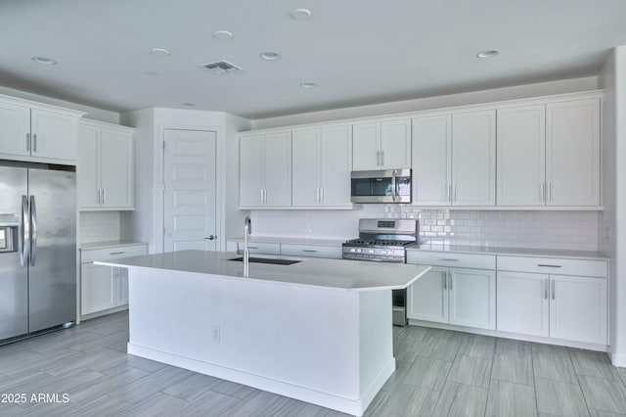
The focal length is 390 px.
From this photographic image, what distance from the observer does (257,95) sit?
467 cm

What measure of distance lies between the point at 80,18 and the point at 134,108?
2.68 meters

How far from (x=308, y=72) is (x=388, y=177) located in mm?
1567

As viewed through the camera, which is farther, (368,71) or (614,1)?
(368,71)

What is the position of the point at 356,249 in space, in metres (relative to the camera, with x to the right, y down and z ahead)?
(0.51, 0.47, 4.57)

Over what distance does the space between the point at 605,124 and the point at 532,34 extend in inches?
51.4

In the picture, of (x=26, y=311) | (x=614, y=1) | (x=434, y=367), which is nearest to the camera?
(x=614, y=1)

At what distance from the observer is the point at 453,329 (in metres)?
4.21

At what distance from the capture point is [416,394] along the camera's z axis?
2811mm

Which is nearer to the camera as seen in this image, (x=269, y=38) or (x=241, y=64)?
(x=269, y=38)

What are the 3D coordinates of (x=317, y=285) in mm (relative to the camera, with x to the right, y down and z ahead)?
(27, 472, 2416)

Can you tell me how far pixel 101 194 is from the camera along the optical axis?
4.97 metres

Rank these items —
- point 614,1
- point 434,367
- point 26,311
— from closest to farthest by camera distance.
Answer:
point 614,1 < point 434,367 < point 26,311

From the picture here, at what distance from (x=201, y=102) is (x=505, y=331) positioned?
431 cm

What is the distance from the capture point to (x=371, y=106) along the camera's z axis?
5.20 metres

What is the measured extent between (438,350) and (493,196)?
172cm

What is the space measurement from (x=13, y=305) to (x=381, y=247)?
3.79 m

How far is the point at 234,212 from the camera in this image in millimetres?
5668

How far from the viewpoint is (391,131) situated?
4.70 meters

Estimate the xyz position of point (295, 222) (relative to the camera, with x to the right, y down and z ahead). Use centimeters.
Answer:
(-25, 21, 573)

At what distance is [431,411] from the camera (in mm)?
2586

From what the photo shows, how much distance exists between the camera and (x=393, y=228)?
16.1 feet

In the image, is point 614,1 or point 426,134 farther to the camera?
point 426,134
